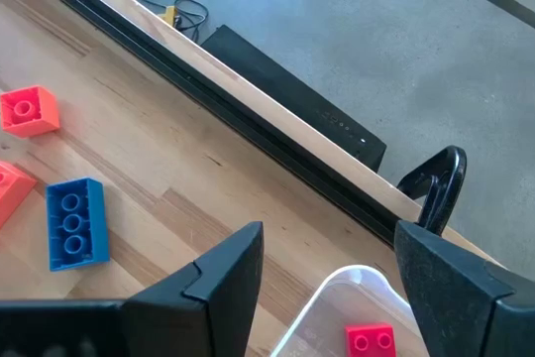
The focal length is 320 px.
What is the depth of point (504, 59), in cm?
127.8
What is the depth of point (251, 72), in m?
0.698
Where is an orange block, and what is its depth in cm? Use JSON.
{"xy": [29, 103], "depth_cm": 25.8}
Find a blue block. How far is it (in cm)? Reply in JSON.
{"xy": [76, 224], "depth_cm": 24.4}
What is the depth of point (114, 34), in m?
0.299
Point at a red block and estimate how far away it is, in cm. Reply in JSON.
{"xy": [370, 337], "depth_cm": 22.2}
